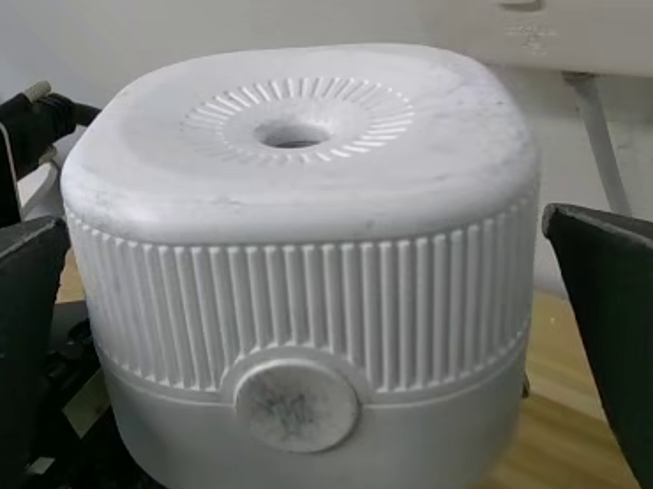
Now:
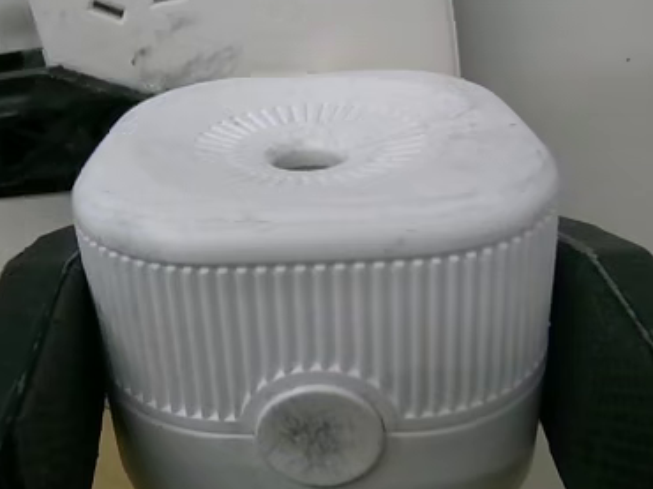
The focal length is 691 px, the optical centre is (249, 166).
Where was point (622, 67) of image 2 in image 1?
out of view
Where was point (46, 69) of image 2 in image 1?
moved
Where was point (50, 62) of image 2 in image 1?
moved
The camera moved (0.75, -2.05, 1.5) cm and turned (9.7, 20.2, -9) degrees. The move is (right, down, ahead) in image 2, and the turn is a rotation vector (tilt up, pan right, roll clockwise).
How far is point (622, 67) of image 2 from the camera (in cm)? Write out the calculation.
In image 1: out of view, so can't triangulate
Depth ≈ 16.5 cm
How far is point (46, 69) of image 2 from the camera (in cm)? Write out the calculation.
In image 1: it moved, so can't triangulate
Depth ≈ 14.4 cm
